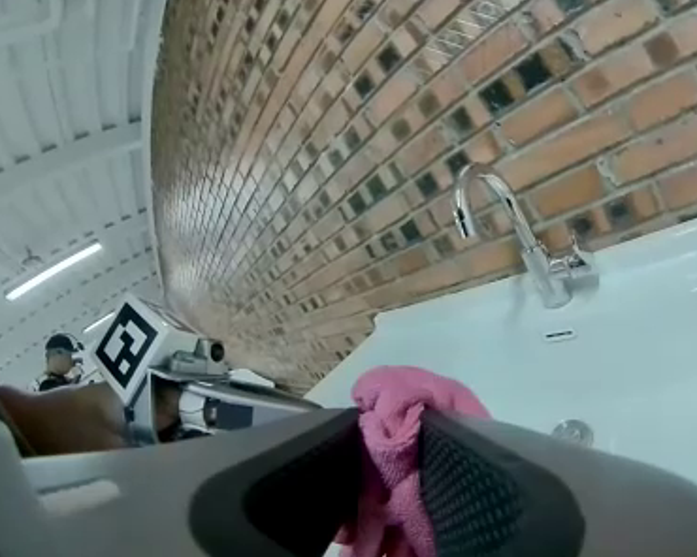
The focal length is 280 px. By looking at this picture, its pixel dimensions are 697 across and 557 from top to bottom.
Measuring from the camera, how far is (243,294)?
1658mm

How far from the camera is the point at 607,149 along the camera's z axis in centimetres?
27.9

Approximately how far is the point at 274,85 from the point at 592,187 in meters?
0.775

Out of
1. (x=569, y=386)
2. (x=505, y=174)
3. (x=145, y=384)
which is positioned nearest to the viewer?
(x=145, y=384)

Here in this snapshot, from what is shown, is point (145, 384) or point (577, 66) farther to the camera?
point (577, 66)

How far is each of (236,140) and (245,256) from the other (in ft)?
1.864

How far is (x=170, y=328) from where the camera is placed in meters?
0.203

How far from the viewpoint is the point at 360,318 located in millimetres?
913

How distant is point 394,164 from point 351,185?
14.2cm

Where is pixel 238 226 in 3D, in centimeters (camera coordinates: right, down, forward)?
(-49.4, -22.7, 124.6)

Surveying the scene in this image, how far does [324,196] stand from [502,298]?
508mm

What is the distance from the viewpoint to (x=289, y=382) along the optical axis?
1951 millimetres

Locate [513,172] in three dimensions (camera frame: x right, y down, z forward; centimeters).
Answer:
(26.3, -17.4, 39.6)

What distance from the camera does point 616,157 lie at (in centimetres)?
27.3

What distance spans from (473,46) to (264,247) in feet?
3.273

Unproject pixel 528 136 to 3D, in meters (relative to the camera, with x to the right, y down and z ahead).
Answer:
(0.268, -0.219, 0.352)

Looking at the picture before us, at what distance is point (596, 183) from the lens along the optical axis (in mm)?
311

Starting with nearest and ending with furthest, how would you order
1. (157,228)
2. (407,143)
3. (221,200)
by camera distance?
(407,143)
(221,200)
(157,228)

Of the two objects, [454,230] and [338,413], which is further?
[454,230]

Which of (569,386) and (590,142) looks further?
(569,386)

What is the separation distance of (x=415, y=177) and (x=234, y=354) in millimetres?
2925

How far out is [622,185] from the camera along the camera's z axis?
283mm

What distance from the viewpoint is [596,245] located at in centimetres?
34.8
